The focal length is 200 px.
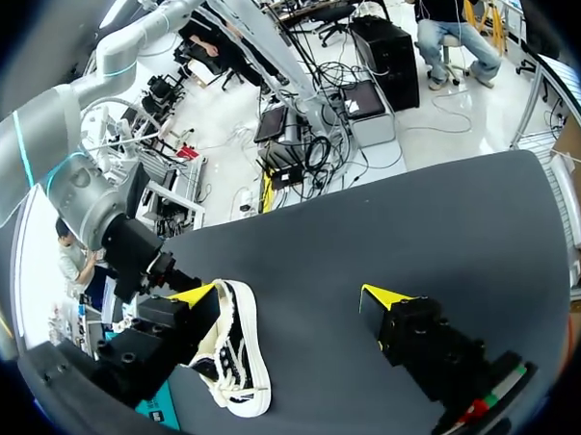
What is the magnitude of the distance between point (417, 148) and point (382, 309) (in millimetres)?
1216

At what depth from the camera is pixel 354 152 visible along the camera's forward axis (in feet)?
3.486

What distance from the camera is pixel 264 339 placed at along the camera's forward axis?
11.33 inches

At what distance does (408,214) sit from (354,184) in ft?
2.648

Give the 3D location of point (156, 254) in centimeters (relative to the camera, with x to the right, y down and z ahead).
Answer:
(-18.2, 5.1, 23.1)

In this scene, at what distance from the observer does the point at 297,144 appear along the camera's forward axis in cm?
108.6

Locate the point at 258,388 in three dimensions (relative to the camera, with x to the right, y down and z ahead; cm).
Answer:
(-5.0, 26.8, 23.2)

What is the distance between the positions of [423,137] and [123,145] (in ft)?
7.719

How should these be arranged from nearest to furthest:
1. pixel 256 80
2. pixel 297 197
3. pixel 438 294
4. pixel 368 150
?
pixel 438 294 < pixel 368 150 < pixel 297 197 < pixel 256 80

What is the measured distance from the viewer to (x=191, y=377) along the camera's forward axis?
13.13 inches

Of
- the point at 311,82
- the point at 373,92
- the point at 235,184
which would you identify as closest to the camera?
the point at 373,92

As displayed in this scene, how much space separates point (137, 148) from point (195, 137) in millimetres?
1181

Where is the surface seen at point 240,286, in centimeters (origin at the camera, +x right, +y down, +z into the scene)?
(-8.5, 11.7, 32.5)

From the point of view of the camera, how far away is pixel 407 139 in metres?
1.021

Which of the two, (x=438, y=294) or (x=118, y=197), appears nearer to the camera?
(x=438, y=294)

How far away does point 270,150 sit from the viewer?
1.116 m

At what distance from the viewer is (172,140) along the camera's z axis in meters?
2.856

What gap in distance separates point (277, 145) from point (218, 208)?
33.99 inches

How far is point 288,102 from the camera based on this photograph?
42.63 inches

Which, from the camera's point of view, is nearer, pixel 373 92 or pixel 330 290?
pixel 330 290

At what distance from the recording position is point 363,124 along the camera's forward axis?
868 mm

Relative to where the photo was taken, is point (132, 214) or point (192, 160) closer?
point (132, 214)

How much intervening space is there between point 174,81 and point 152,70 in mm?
825
